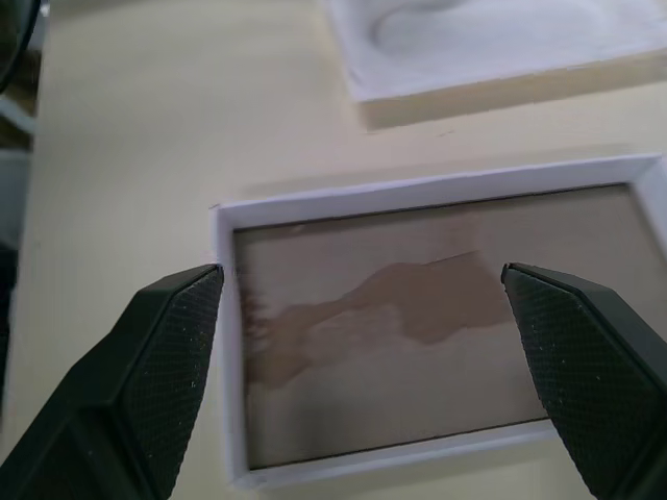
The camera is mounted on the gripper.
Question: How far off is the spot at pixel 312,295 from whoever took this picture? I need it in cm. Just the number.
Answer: 16.1

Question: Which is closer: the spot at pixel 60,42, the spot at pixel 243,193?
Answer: spot at pixel 243,193

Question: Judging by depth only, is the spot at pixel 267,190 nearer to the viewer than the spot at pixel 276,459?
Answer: no

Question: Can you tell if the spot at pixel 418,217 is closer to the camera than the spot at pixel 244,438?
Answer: no

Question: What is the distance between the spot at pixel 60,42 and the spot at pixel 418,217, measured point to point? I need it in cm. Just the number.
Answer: 21.4

